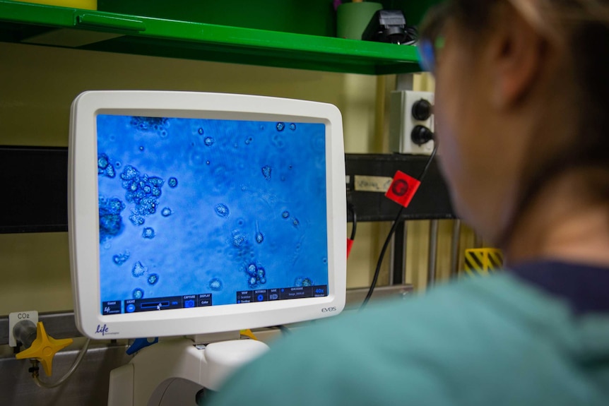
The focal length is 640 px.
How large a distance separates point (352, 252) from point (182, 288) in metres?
0.71

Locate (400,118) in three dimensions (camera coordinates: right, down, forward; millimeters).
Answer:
(229, -202, 1531)

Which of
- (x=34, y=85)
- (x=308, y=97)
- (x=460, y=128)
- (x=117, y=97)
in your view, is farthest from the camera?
(x=308, y=97)

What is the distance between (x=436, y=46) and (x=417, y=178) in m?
1.03

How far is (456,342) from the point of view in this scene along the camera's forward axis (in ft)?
1.09

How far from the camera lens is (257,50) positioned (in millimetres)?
1214

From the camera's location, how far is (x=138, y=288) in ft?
2.95

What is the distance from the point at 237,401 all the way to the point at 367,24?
1.18 m

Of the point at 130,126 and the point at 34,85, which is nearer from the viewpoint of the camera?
the point at 130,126

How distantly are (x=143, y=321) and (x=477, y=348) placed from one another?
25.8 inches

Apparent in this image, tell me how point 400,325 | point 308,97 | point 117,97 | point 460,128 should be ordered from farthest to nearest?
point 308,97 > point 117,97 > point 460,128 > point 400,325

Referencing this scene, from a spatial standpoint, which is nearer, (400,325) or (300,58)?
(400,325)

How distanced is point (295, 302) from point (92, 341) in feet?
1.57

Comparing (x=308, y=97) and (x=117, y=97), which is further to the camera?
(x=308, y=97)

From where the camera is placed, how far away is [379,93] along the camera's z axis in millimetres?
1583

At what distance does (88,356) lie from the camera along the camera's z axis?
3.89ft

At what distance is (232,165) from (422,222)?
32.7 inches

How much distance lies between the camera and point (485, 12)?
0.44 metres

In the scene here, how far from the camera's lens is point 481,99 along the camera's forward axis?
1.51 ft

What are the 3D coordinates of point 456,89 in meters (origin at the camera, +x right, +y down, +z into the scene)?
(0.12, -0.09, 0.49)

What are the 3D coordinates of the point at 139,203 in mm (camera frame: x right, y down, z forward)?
(-231, 1, 895)

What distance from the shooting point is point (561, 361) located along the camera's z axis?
320 mm

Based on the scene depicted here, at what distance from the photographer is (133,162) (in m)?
0.89
